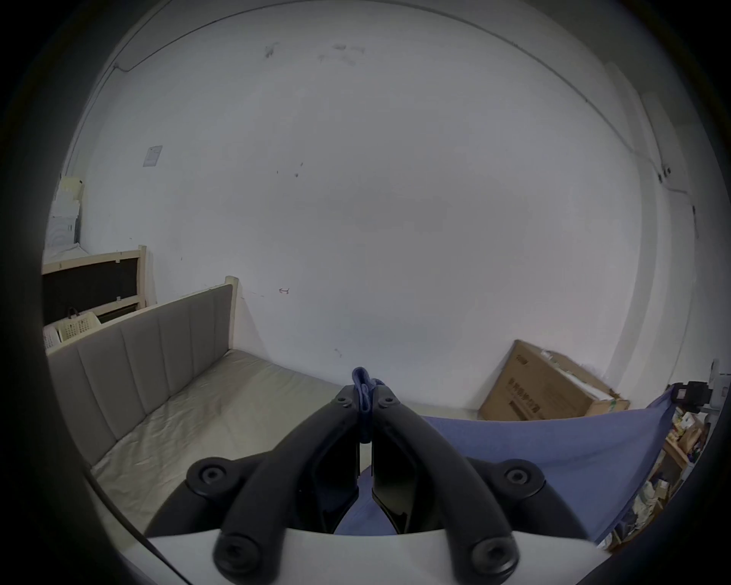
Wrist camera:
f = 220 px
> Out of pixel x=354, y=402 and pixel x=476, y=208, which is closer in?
Pixel x=354, y=402
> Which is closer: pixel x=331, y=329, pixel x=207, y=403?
Pixel x=207, y=403
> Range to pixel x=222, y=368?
829 mm
